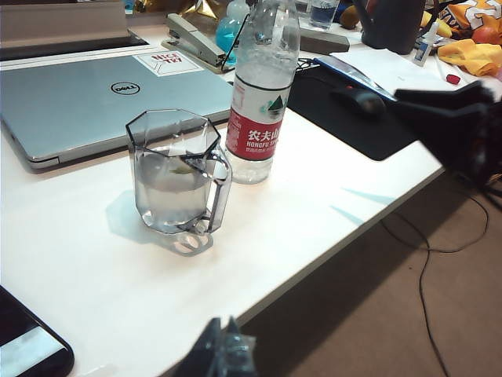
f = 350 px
- how should the end effector move to reach the bottle near <269, 41>, relative to itself
- Right 17 millimeters / up 38 millimeters / forward 298 millimeters
- how much to nudge the hand left or right for the laptop
- Left 236 millimeters
- Determine if the end effector, advanced 200 millimeters along its pointing direction, would still be short of the laptop.
- Yes
